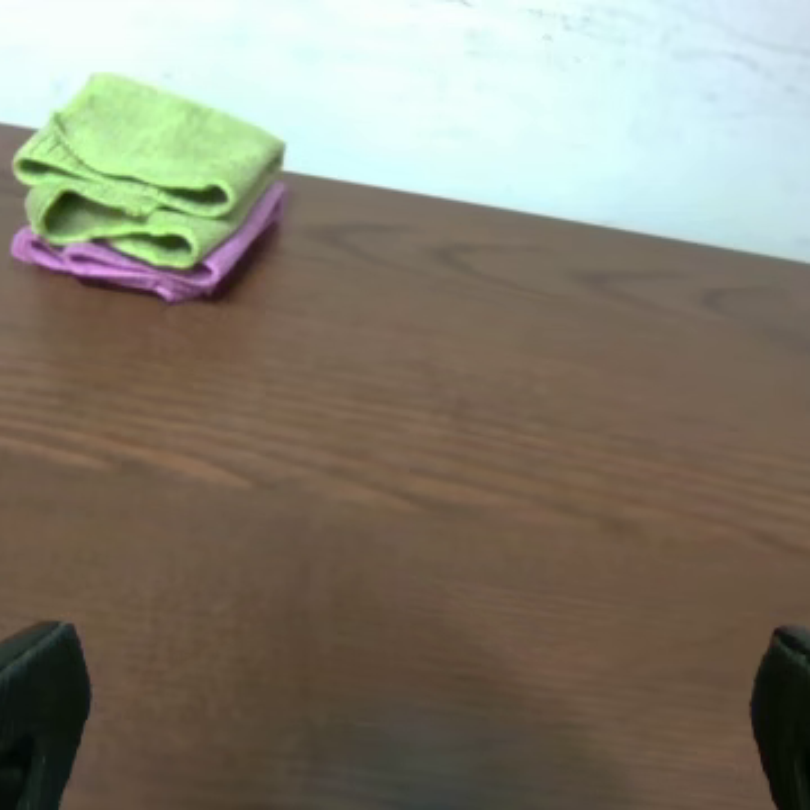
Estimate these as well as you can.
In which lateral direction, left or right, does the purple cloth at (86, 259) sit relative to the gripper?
left

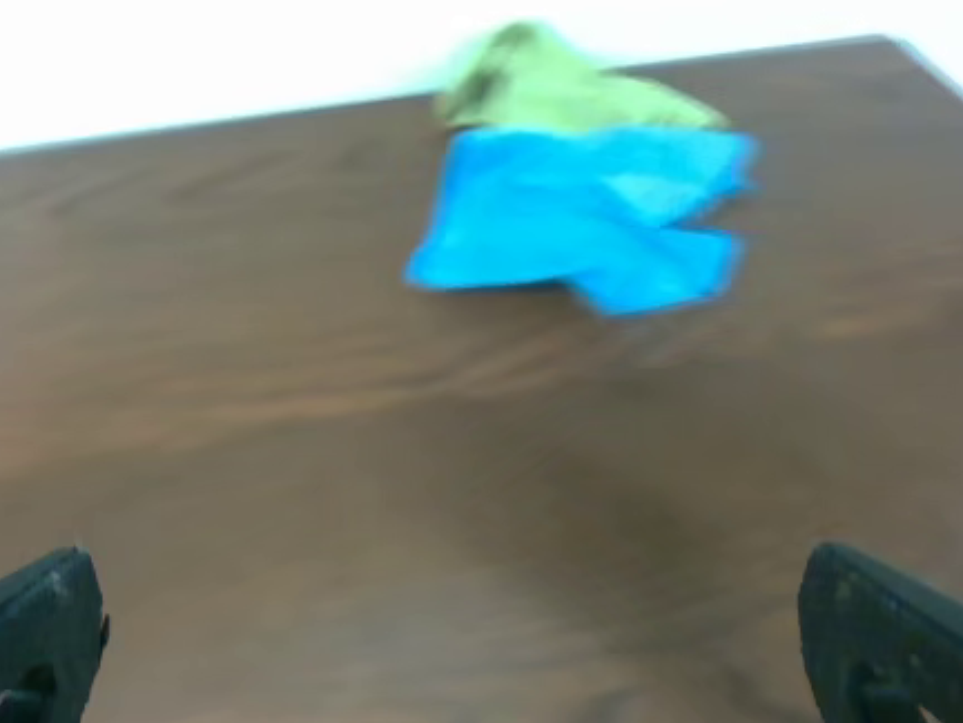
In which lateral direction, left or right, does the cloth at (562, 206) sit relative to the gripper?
right

